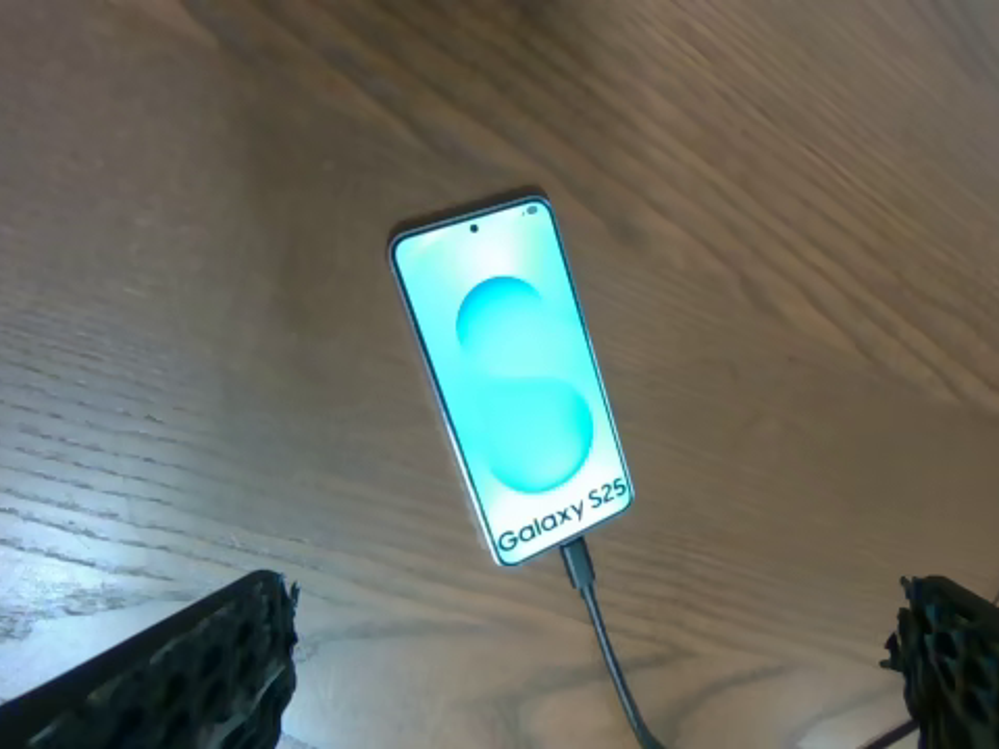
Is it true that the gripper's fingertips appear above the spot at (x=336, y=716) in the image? yes
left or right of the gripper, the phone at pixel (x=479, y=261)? left
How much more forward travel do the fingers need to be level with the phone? approx. 18.9 centimeters
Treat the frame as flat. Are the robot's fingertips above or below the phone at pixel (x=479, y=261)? below
